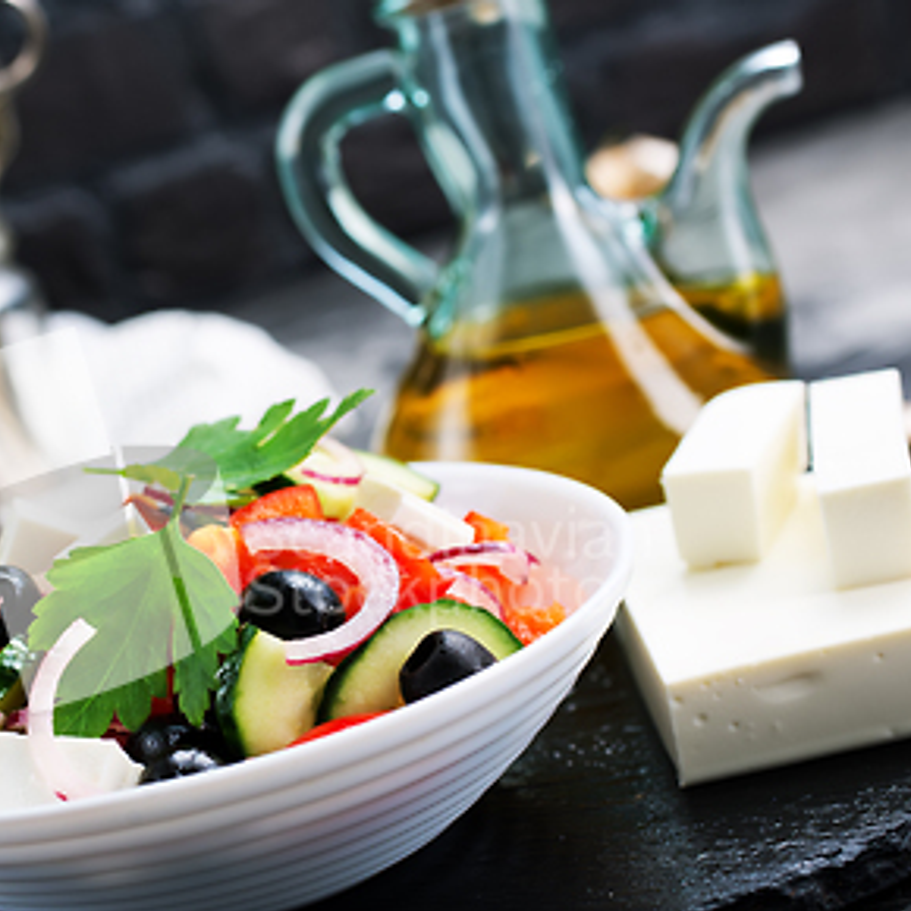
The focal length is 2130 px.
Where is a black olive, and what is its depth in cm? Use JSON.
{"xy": [290, 604], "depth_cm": 42.9}
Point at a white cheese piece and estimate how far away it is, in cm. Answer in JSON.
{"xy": [865, 479], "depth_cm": 45.8}
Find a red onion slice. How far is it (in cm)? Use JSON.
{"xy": [45, 717], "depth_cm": 41.9}
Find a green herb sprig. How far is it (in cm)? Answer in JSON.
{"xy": [168, 579], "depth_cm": 41.9}
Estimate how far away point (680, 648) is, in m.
0.465
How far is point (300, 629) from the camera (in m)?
0.430
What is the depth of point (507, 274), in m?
0.602
